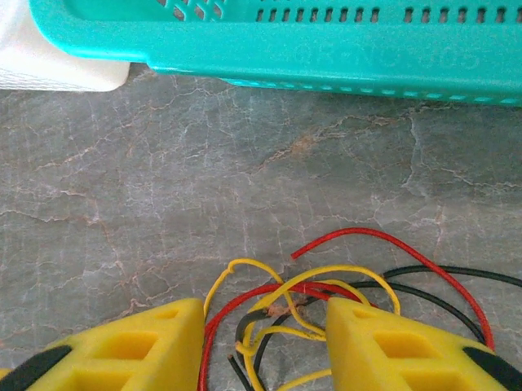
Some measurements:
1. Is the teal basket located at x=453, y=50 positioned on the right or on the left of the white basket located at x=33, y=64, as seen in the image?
right
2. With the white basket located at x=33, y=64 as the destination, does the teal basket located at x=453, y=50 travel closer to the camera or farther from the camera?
farther
